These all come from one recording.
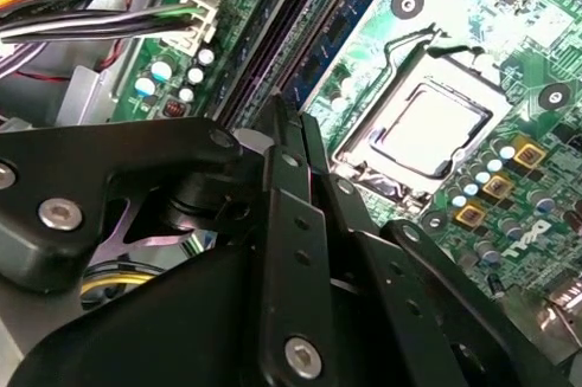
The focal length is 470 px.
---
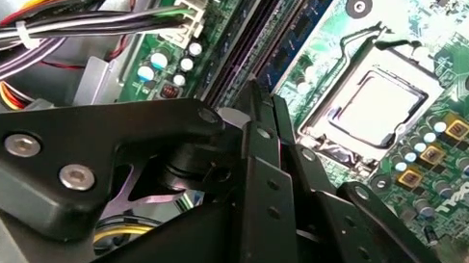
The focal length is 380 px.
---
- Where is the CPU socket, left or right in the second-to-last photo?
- Right
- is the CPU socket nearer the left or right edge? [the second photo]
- Right
